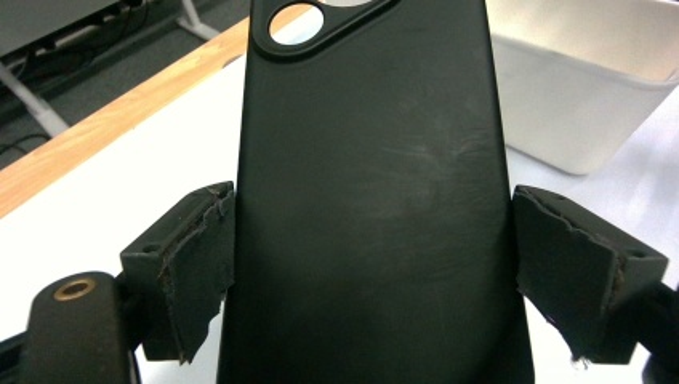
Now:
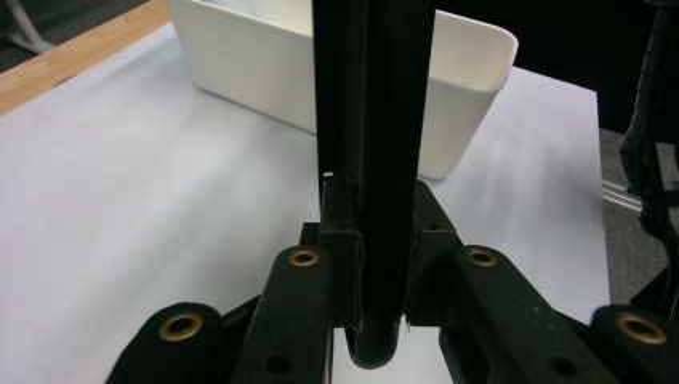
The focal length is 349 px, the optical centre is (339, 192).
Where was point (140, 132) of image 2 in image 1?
hidden
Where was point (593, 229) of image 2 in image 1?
out of view
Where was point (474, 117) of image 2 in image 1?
[640, 110]
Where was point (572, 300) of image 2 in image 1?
out of view
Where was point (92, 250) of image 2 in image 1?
hidden
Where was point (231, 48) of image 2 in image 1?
hidden
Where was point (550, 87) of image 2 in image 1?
out of view
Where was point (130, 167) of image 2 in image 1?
hidden
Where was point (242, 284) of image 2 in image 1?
hidden
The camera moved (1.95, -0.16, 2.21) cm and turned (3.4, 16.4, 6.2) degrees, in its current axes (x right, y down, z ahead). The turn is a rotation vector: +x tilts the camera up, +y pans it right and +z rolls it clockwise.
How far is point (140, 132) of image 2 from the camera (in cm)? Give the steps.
Same point in image 1: hidden, so can't triangulate
Depth by eye ~ 30.2 cm
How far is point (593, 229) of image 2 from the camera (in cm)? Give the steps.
Same point in image 1: out of view, so can't triangulate
Depth by eye ~ 27.2 cm
